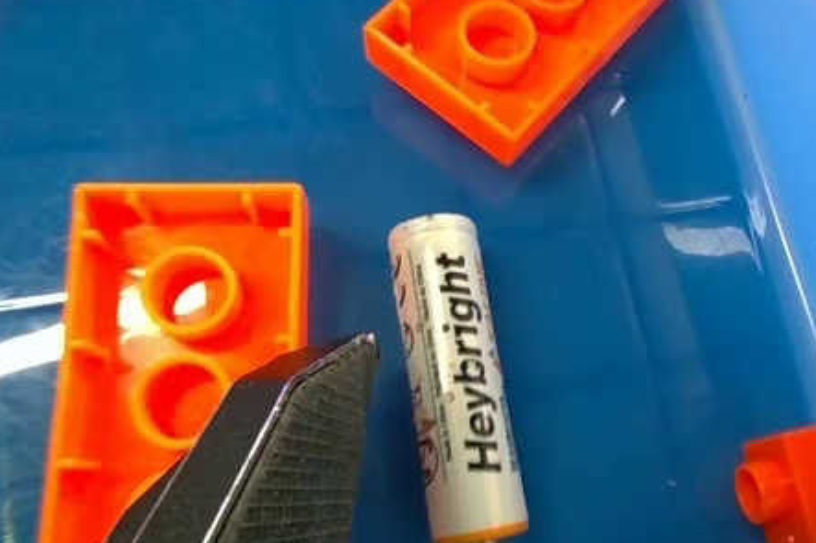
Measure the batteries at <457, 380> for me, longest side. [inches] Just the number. 1.9
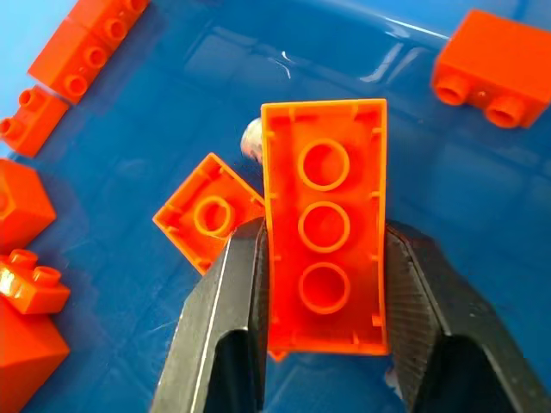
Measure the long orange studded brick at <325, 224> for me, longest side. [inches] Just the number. 2.5
